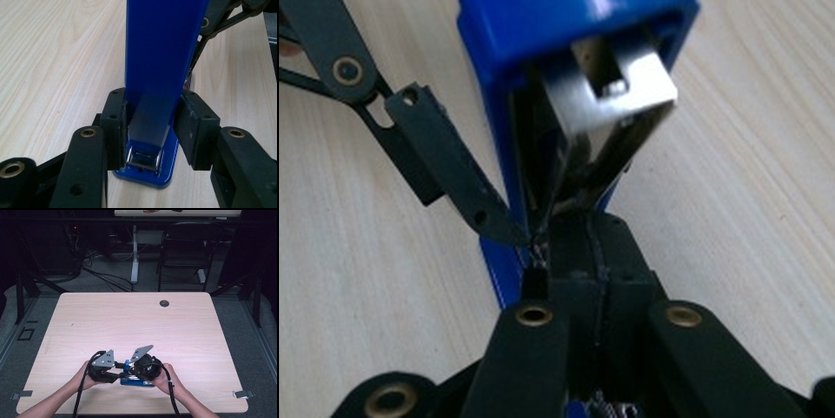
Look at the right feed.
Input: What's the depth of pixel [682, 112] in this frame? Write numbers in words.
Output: twenty centimetres
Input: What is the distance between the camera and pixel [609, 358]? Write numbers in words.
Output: eight centimetres
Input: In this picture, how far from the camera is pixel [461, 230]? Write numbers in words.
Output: eighteen centimetres
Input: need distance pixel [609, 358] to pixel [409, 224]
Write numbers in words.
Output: twelve centimetres
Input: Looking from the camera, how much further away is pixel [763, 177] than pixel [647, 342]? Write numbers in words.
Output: twelve centimetres
